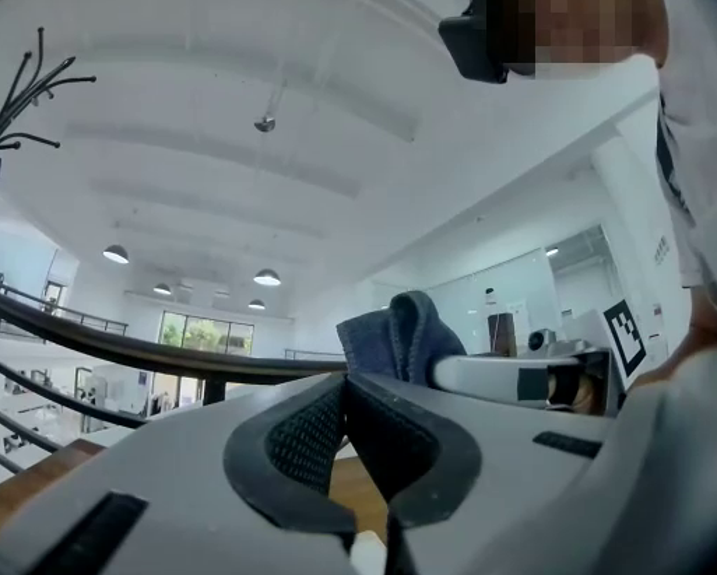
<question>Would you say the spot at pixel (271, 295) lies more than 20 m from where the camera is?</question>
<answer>No</answer>
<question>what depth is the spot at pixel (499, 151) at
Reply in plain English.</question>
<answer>I'd say 2.02 m.</answer>
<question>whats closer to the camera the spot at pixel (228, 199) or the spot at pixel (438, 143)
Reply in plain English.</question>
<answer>The nearer one is the spot at pixel (438, 143).</answer>
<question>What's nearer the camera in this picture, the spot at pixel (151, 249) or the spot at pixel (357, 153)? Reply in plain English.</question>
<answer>It looks like the spot at pixel (357, 153) is nearer.</answer>
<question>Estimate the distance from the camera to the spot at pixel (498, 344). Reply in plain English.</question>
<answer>Approximately 1.46 m.</answer>
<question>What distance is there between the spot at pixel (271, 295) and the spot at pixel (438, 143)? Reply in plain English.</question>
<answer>Approximately 5.84 m.</answer>
